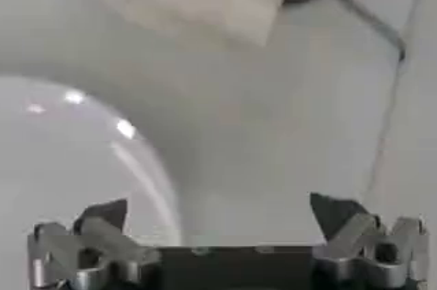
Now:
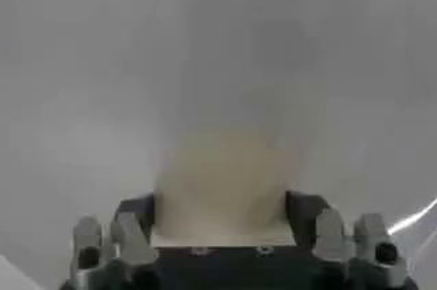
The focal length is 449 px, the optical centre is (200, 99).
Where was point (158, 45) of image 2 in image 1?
out of view
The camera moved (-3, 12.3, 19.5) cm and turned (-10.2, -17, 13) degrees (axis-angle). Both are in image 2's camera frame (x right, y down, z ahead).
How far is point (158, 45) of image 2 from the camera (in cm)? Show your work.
Match in image 1: out of view, so can't triangulate
Depth: about 24.0 cm
